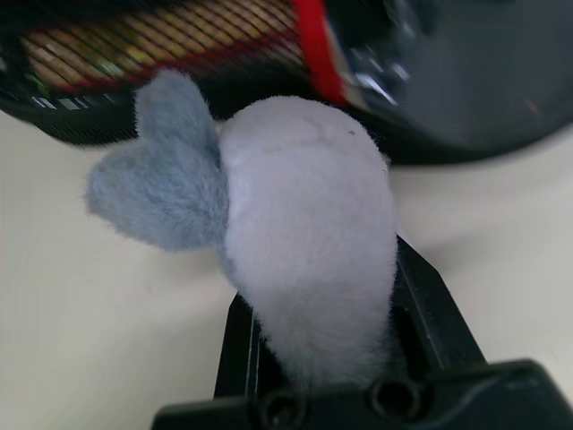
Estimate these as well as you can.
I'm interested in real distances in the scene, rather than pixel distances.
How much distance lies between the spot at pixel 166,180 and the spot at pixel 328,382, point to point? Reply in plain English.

Around 44 millimetres, point to point.

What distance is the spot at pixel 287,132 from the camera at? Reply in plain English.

The spot at pixel 287,132 sits about 65 millimetres away.

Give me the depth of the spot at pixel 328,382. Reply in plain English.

Roughly 61 millimetres.

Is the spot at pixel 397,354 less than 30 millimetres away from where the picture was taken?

no

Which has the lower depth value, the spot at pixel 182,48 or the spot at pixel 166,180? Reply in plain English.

The spot at pixel 166,180.

